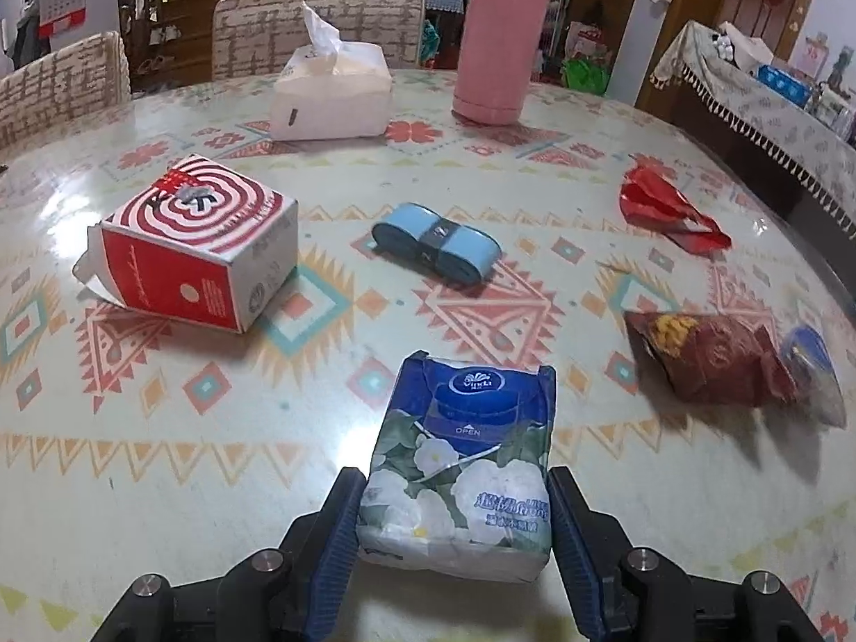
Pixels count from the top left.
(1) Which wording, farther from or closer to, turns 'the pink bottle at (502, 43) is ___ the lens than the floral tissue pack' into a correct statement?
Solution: farther from
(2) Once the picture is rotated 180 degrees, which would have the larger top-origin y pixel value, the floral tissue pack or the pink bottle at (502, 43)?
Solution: the pink bottle
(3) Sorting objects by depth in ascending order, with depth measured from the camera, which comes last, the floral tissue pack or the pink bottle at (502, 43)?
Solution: the pink bottle
